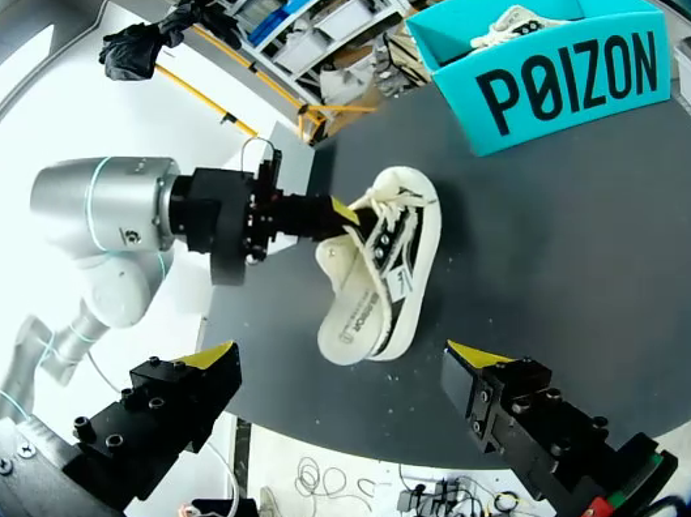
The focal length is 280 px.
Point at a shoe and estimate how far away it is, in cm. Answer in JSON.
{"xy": [376, 270], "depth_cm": 29.1}
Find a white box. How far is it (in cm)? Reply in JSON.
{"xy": [354, 13], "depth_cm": 146.0}
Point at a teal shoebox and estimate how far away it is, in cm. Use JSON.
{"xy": [507, 94], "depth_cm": 25.1}
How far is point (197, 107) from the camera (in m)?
1.670
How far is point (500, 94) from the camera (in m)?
0.254
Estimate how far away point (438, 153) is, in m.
0.415
